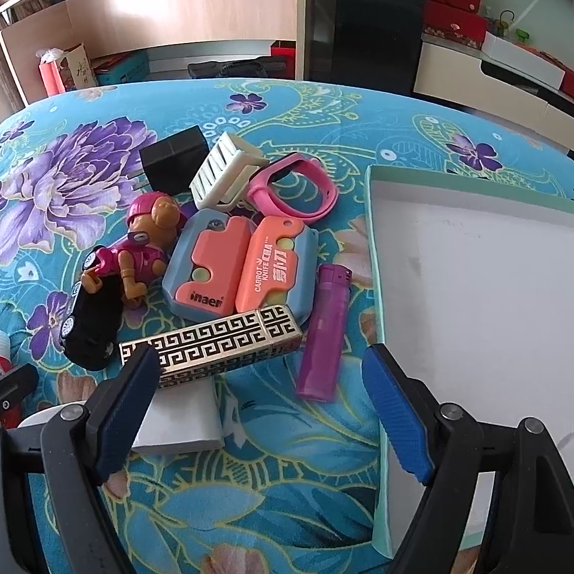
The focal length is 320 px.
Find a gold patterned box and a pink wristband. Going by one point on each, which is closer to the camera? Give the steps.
Gold patterned box: pixel (232, 342), depth: about 13.5 cm
Pink wristband: pixel (261, 194), depth: about 19.6 cm
Comparison: 13.5 < 19.6
Closer to the camera: gold patterned box
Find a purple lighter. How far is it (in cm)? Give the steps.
Position in the image: (327, 323)
Edge pixels: (308, 330), (343, 335)
Size in pixels = sqrt((343 - 308)^2 + (335 - 330)^2) = 35 px
Real size: about 1.9 cm
Distance from the camera = focal length * real size / size in pixels = 320 * 1.9 / 35 = 17.4 cm
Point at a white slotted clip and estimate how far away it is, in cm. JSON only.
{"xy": [221, 180], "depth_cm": 19.6}
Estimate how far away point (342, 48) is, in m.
0.944
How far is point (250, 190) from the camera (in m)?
0.199
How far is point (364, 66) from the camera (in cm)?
97.4
